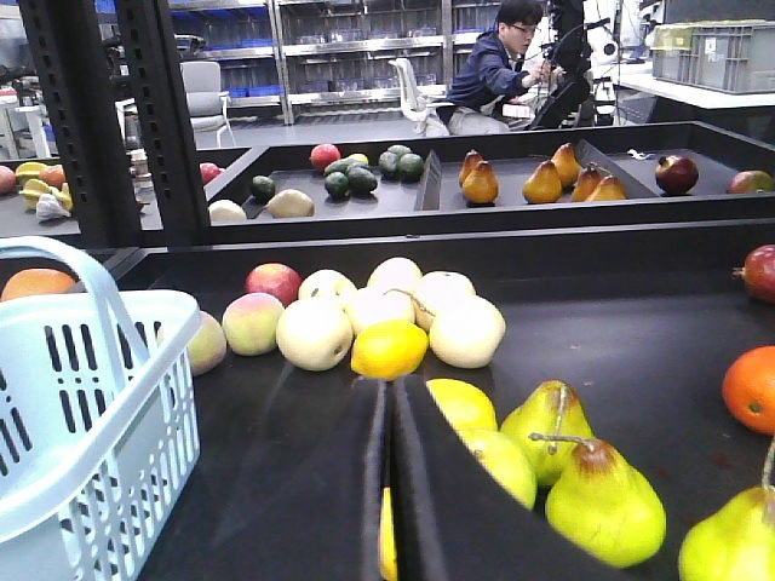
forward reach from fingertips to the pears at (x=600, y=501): 20.7 cm.
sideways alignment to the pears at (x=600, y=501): Right 14.0 cm.
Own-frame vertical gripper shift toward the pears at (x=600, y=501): Down.
